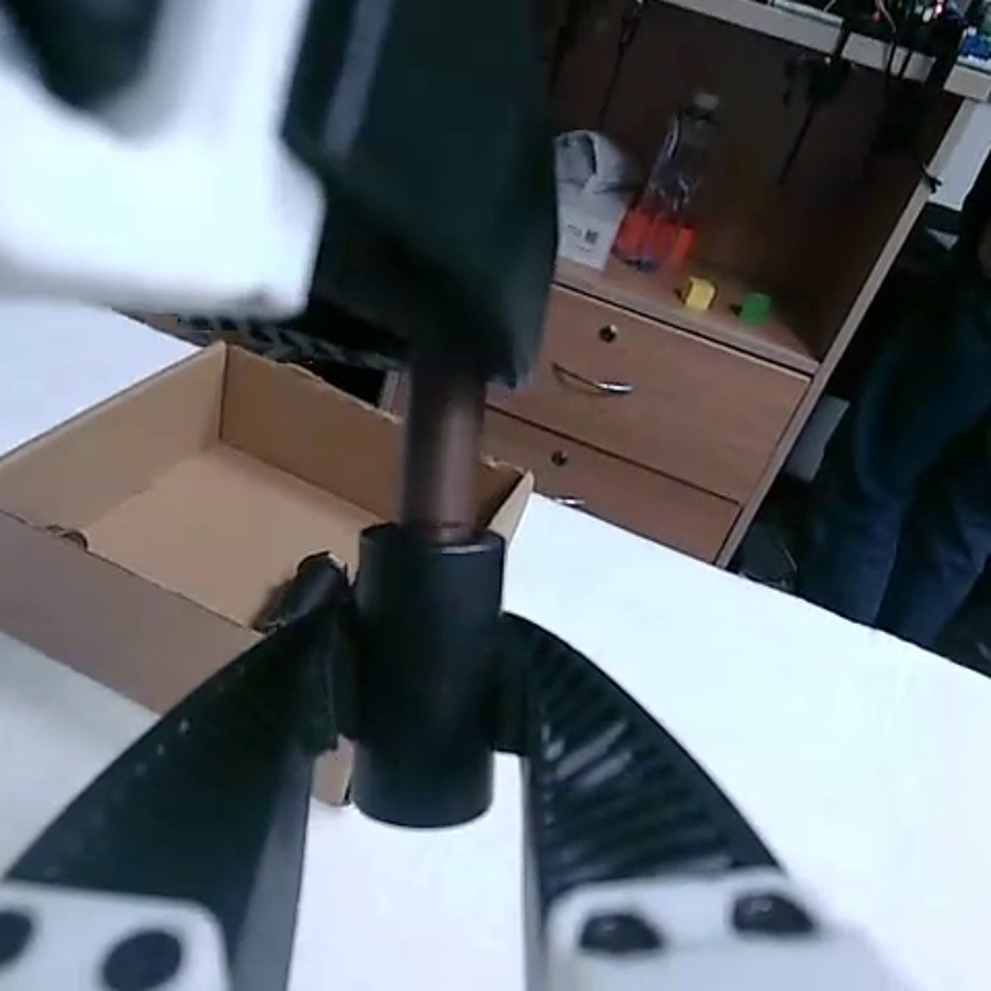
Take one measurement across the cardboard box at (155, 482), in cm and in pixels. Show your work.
Physical size ≈ 10.1 cm
Endpoints: (97, 407), (256, 615)
Size in pixels = √((256 − 97)² + (615 − 407)²) = 262 px
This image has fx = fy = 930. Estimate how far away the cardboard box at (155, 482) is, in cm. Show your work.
Distance from the camera = focal length × physical size / size in pixels = 930 × 10.1 / 262 = 35.9 cm
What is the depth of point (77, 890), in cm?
8.1
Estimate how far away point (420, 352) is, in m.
0.123
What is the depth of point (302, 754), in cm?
10.7
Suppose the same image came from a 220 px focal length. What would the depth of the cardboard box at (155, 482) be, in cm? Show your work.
Distance from the camera = focal length × physical size / size in pixels = 220 × 10.1 / 262 = 8.5 cm
